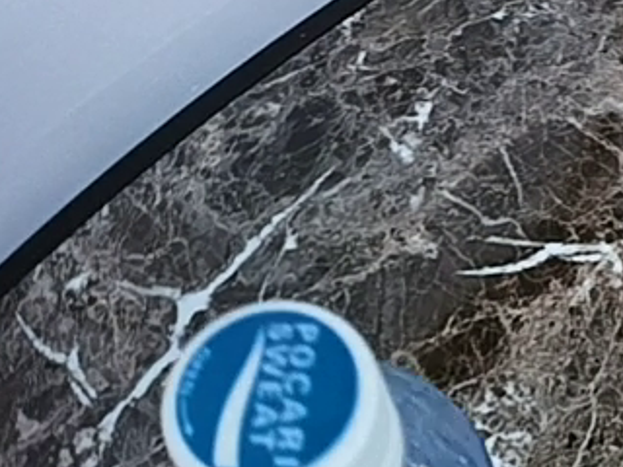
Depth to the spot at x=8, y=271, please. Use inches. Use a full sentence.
The spot at x=8, y=271 has a depth from the camera of 14.0 inches.
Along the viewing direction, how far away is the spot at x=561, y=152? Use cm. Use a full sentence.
The distance from the camera to the spot at x=561, y=152 is 33.9 centimetres.
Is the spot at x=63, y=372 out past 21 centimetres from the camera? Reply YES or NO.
YES
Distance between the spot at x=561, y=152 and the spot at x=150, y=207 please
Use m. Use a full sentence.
The segment joining the spot at x=561, y=152 and the spot at x=150, y=207 has a length of 0.223 metres.
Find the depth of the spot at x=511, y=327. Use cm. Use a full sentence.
The camera sees the spot at x=511, y=327 at a depth of 29.7 centimetres.
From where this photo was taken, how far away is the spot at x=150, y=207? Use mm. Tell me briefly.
The spot at x=150, y=207 sits 357 millimetres from the camera.
